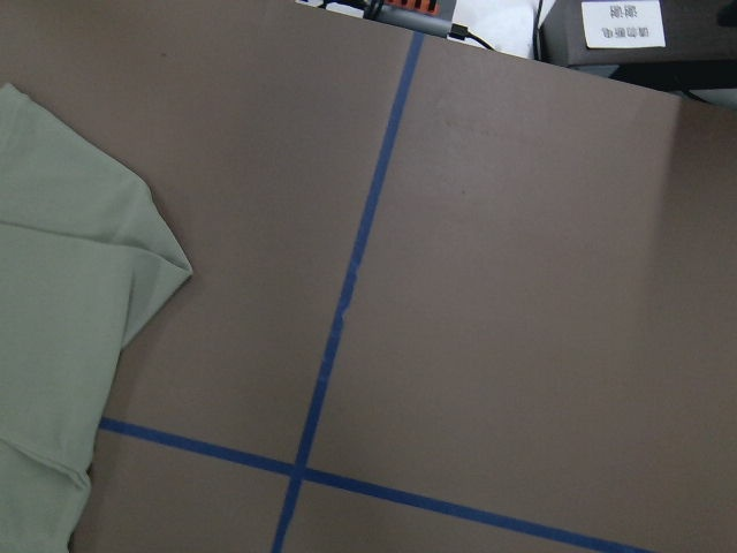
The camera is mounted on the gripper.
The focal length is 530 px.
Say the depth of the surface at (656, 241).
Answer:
about 46.6 cm
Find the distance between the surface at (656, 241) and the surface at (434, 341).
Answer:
about 21.5 cm
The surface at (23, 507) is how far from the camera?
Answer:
about 42.5 cm
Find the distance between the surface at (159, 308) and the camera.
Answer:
about 45.1 cm
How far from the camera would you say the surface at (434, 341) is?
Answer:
about 45.2 cm
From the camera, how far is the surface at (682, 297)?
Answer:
about 46.1 cm
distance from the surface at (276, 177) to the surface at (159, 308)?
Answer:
about 15.0 cm
